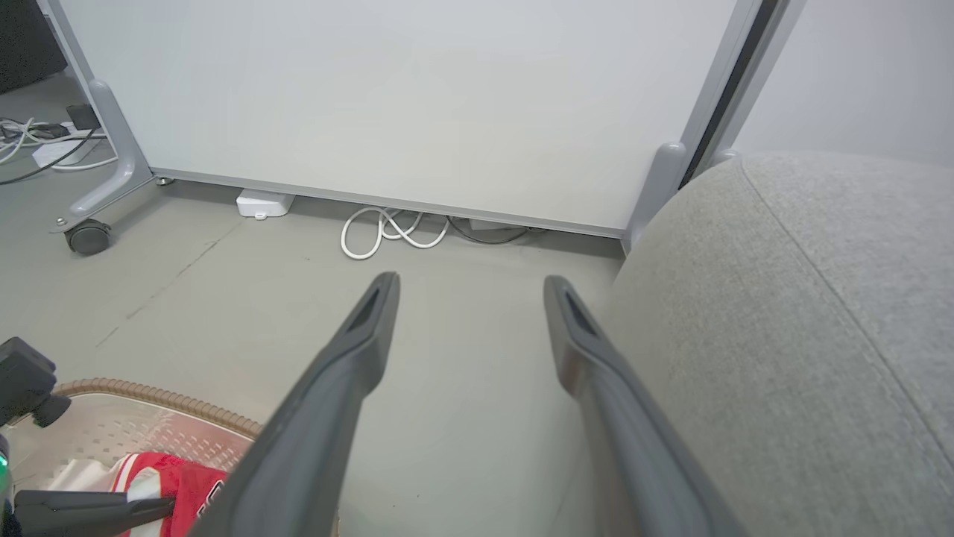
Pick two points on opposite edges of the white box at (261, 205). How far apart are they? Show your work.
True size ≈ 10.1 cm
Edges: (236, 202), (289, 209)
Size in pixels = √((289 − 236)² + (209 − 202)²) = 53 px
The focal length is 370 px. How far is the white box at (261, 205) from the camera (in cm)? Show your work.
Depth = focal length × true size / size in pixels = 370 × 10.1 / 53 = 70.5 cm
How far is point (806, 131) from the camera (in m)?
0.487
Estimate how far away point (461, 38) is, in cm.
48.2
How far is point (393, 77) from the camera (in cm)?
52.9
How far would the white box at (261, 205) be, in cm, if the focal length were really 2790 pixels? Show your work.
Depth = focal length × true size / size in pixels = 2790 × 10.1 / 53 = 531.7 cm
